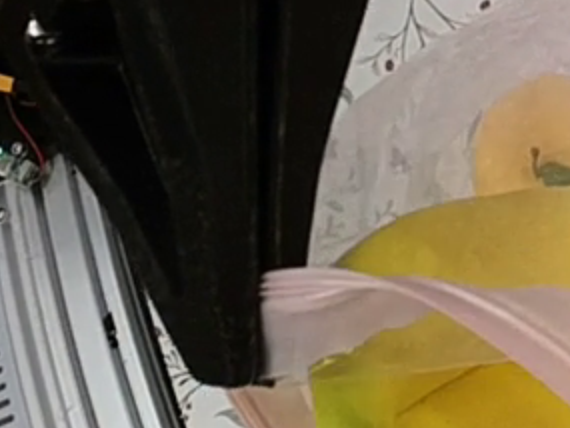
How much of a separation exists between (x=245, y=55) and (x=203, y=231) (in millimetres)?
23

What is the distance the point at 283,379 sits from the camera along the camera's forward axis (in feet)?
0.33

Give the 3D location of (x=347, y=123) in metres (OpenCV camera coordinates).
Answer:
(0.035, -0.052, 0.386)

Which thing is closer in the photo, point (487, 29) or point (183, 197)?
point (183, 197)

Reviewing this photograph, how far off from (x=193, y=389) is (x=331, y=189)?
13.6cm

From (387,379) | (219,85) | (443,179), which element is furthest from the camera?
(443,179)

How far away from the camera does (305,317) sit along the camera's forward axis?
94 millimetres

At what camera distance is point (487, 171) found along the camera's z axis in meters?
0.33

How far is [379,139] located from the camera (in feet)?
1.22

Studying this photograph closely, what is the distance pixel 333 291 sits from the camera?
3.66 inches

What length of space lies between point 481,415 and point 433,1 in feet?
1.09

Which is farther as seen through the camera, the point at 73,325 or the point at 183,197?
the point at 73,325

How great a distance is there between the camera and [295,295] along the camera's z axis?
0.09 metres

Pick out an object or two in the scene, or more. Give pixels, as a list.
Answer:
- strip (549, 351)
- yellow-orange round fruit (559, 143)

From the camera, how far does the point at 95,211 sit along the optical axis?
1.421 feet

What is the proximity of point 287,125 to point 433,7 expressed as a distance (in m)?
0.35

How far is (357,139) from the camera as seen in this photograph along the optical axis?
37.8cm

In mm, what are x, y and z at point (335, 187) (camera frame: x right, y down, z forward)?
(28, -15, 376)
